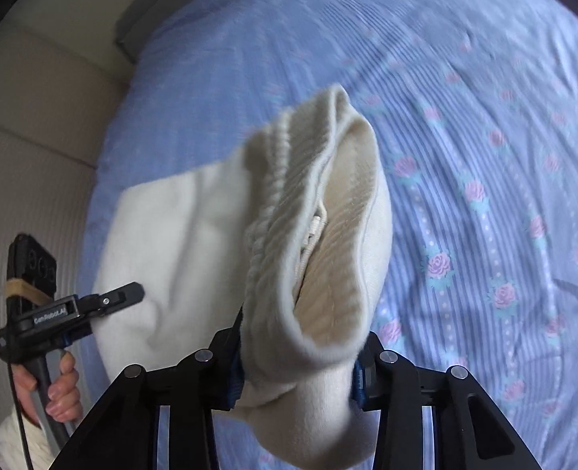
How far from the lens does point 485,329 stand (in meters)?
0.116

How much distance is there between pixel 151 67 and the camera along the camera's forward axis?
0.687 metres

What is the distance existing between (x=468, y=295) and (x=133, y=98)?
1027mm

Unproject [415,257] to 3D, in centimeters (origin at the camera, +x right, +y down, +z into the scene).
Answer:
(8.7, 1.5, 15.3)

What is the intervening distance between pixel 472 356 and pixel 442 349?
0.025 metres

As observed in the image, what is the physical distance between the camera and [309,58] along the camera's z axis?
0.252m

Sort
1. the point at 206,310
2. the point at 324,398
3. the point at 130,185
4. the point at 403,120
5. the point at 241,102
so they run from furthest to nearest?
the point at 130,185 → the point at 241,102 → the point at 403,120 → the point at 206,310 → the point at 324,398

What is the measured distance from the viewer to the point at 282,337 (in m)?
0.065

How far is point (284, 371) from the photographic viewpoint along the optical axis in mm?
66

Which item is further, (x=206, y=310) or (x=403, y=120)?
(x=403, y=120)

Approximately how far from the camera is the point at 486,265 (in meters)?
0.126

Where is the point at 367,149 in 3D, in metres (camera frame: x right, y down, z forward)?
(0.034, -0.038, 0.099)

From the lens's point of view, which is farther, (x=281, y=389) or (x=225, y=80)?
(x=225, y=80)

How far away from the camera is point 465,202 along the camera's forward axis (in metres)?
0.142

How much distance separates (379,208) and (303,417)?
8.0 centimetres

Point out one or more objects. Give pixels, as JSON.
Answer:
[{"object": "beige wall", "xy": [32, 148]}]

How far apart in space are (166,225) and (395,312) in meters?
0.172

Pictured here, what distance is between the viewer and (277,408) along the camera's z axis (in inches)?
2.70
